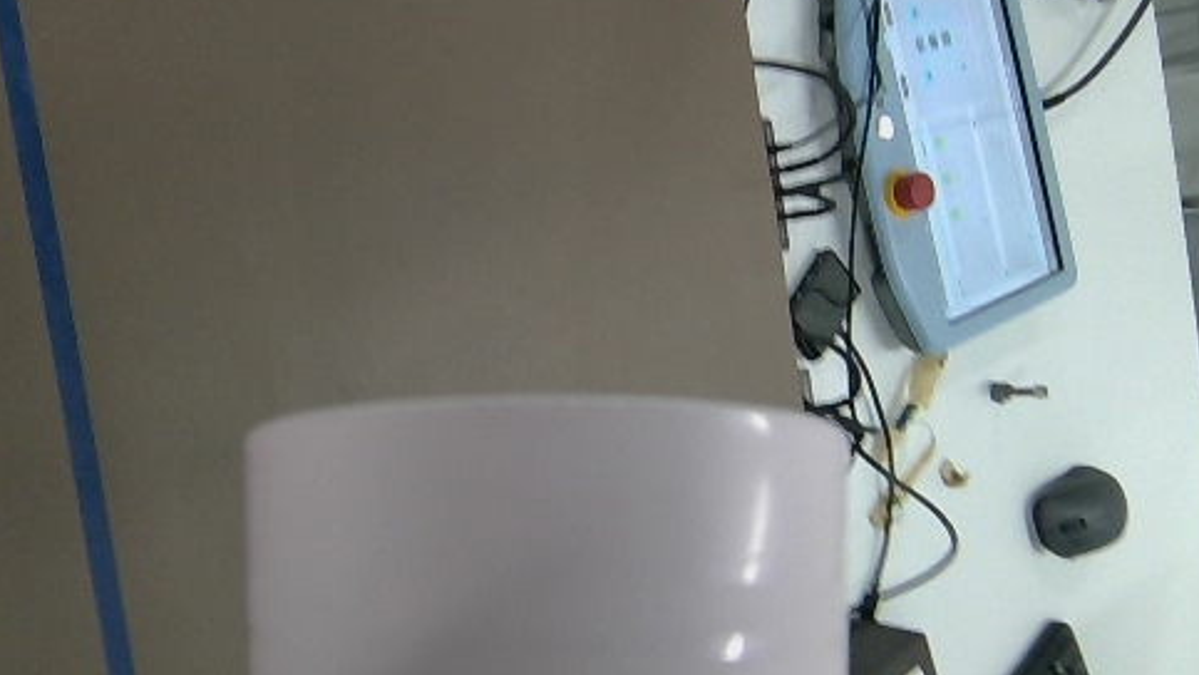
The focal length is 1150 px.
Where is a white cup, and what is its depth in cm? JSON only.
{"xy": [549, 616], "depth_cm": 10.7}
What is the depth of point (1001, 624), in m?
0.884
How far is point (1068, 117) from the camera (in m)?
0.905
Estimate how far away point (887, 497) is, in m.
0.809
